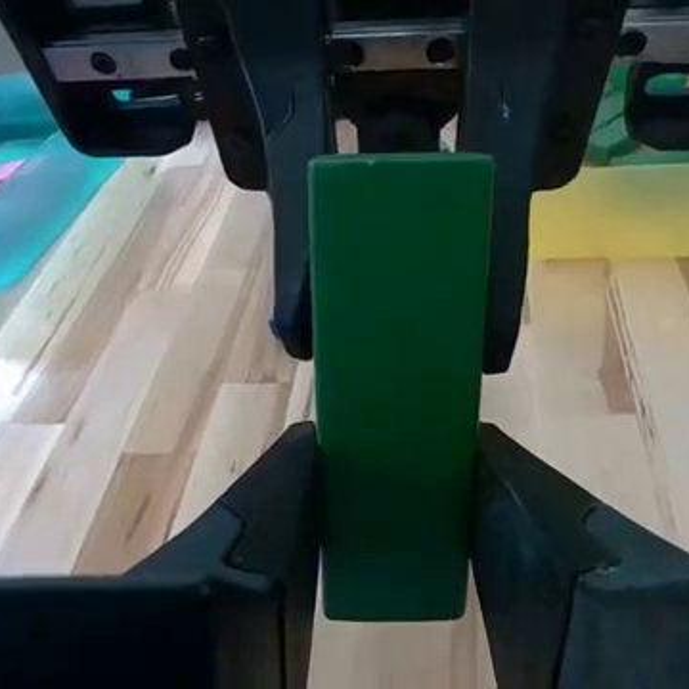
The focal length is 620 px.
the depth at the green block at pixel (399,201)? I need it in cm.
8 cm
